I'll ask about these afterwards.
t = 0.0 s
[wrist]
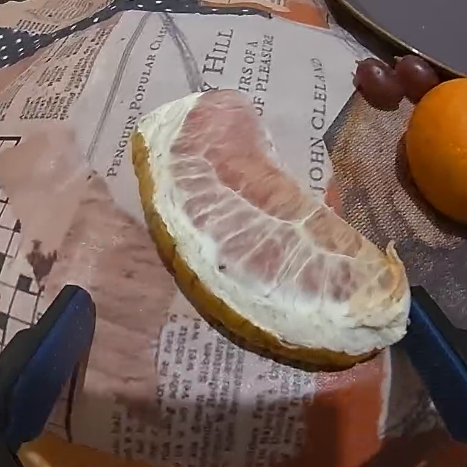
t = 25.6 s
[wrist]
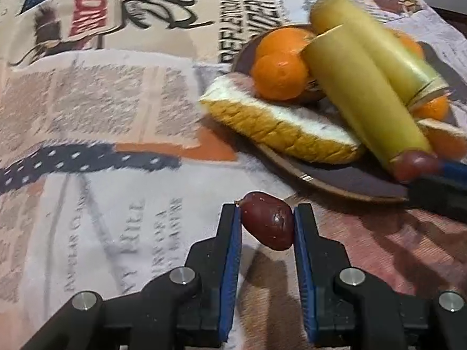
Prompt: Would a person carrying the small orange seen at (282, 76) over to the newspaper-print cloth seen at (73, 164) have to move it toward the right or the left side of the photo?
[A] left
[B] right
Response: A

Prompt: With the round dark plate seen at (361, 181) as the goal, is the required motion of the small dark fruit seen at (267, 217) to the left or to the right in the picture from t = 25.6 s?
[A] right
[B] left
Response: A

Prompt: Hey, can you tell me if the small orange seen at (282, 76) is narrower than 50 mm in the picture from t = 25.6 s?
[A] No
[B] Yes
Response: B

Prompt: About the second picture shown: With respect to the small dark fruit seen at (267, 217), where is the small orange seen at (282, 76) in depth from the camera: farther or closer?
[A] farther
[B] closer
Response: A

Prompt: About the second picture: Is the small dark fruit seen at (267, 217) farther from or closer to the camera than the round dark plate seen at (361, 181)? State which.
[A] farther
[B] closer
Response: B

